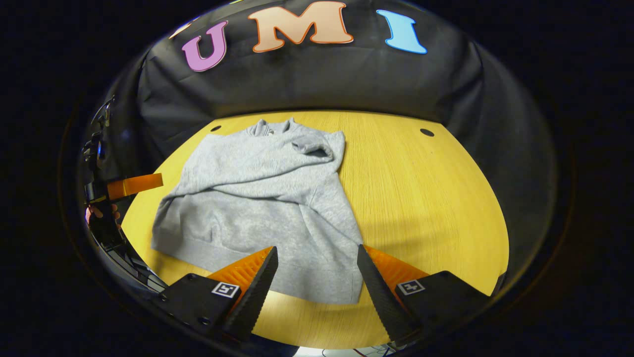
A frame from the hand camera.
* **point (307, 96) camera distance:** 540 millimetres
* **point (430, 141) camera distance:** 394 millimetres
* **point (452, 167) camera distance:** 307 millimetres
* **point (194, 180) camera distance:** 280 millimetres
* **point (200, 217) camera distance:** 231 millimetres
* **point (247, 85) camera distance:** 499 millimetres
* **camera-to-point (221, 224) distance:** 215 millimetres
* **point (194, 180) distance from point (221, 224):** 160 millimetres
